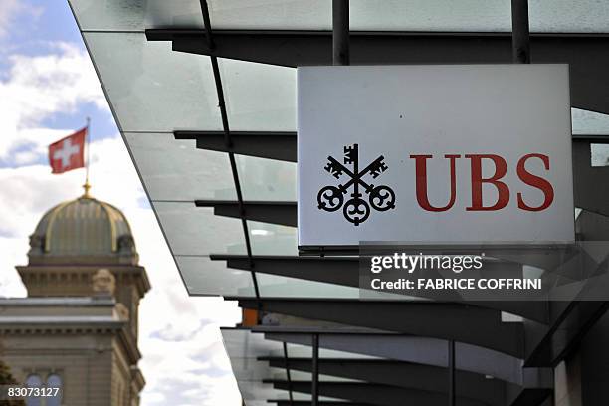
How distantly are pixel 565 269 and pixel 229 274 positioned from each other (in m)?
8.14

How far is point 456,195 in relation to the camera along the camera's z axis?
9109mm

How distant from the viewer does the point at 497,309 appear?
18906mm

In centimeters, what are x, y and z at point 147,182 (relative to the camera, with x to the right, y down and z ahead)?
(-165, -21, 1717)

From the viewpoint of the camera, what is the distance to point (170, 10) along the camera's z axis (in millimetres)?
12516

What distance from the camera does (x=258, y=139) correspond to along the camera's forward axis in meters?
15.1

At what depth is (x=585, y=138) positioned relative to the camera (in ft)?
45.9

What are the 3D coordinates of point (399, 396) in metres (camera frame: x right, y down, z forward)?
(1.55, 3.16, 26.69)

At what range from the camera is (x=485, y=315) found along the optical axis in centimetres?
1992

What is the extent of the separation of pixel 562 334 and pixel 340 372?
8.41 m

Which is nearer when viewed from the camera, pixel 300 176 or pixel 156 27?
pixel 300 176

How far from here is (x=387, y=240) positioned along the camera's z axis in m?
9.02

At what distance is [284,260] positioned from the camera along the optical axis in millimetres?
19547

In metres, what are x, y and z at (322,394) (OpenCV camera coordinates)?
(0.31, 3.27, 27.94)

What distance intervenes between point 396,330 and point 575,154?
21.4ft

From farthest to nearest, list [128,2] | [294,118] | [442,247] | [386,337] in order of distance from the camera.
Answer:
[386,337] > [294,118] > [128,2] > [442,247]

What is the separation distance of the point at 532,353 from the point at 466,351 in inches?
145

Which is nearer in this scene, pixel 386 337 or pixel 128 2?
pixel 128 2

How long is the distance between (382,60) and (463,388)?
12801mm

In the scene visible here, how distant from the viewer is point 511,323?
19.7 m

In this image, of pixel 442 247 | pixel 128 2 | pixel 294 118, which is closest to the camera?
pixel 442 247

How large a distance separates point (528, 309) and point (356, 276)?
2615mm

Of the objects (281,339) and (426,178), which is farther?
(281,339)
